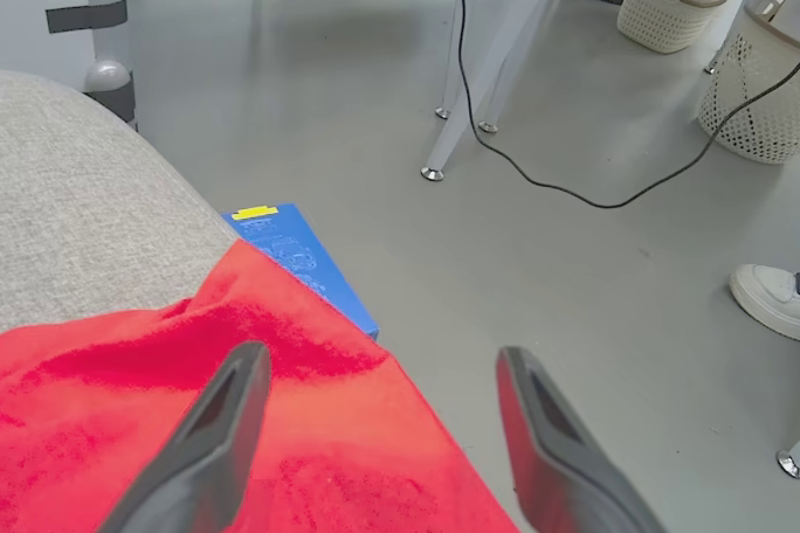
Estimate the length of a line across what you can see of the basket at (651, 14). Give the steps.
True size ≈ 26.2 cm
Opposite edges: (621, 7), (704, 28)
Size in the image = √((704 - 621)² + (28 - 7)²) = 86 px
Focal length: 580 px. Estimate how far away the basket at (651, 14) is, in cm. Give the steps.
Distance from the camera = focal length · true size / size in the image = 580 · 26.2 / 86 = 176.7 cm
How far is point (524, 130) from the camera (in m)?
1.425
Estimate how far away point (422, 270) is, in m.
1.034
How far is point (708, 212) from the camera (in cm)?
133.6
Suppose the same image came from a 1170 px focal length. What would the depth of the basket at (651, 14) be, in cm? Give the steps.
Distance from the camera = focal length · true size / size in the image = 1170 · 26.2 / 86 = 356.4 cm
